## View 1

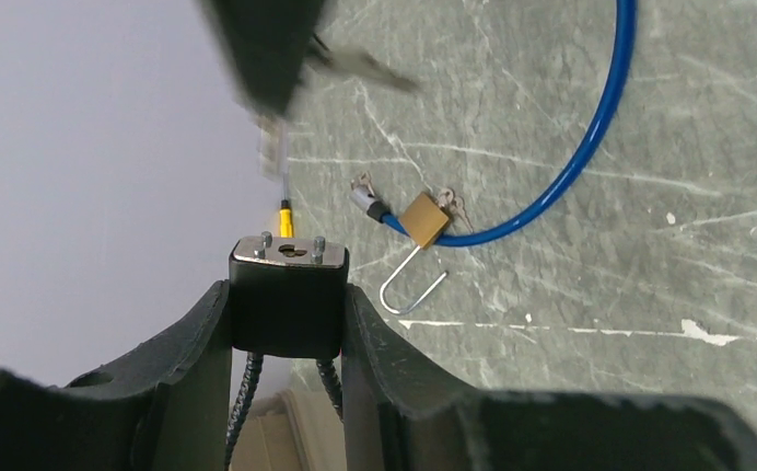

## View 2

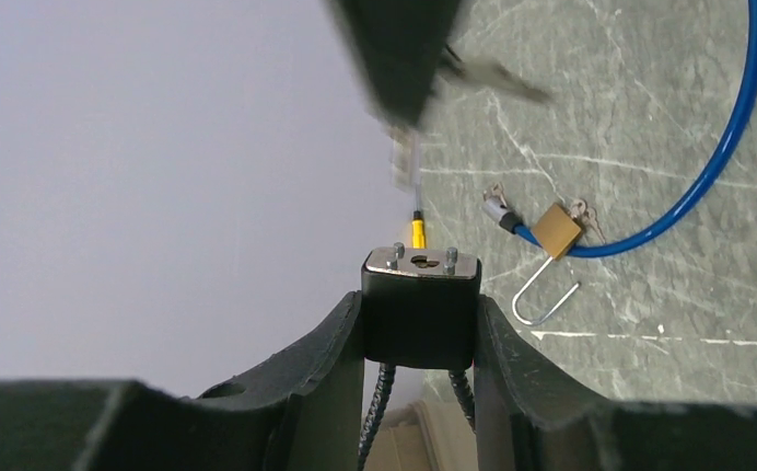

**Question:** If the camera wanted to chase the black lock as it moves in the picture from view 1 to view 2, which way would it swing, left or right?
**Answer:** right

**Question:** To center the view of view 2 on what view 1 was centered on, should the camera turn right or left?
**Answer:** right

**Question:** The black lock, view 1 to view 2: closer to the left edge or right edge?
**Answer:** right edge

